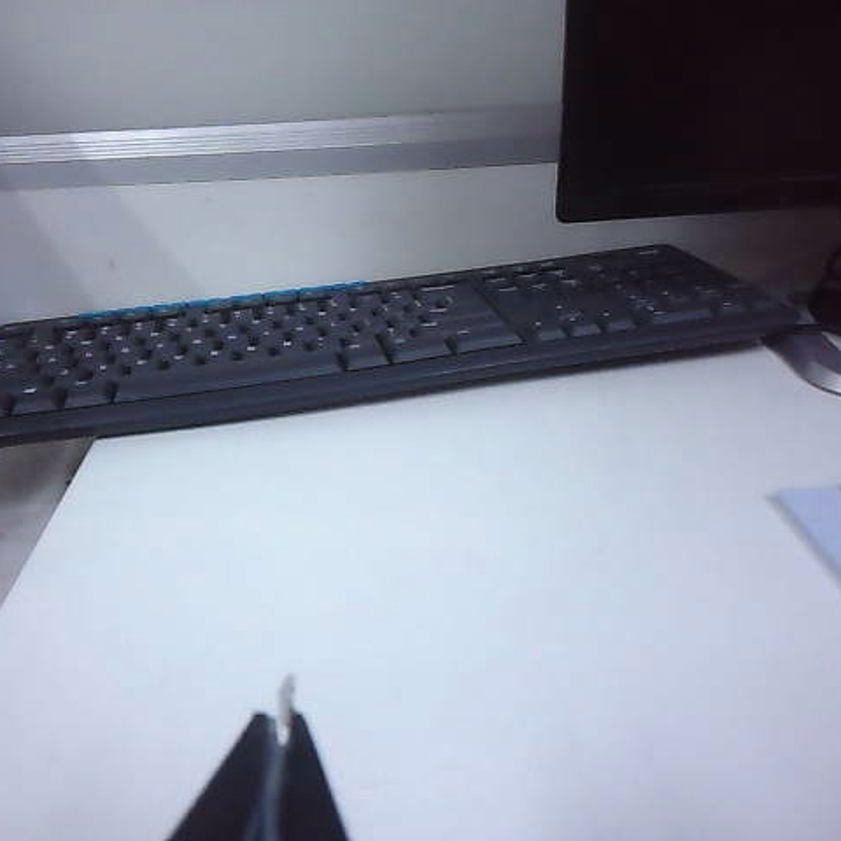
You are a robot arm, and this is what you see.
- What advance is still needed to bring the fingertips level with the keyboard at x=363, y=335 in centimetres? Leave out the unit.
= 33.2
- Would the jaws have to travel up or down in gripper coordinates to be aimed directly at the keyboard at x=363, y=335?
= down
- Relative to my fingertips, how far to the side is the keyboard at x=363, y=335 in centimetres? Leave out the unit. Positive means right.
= 0.8
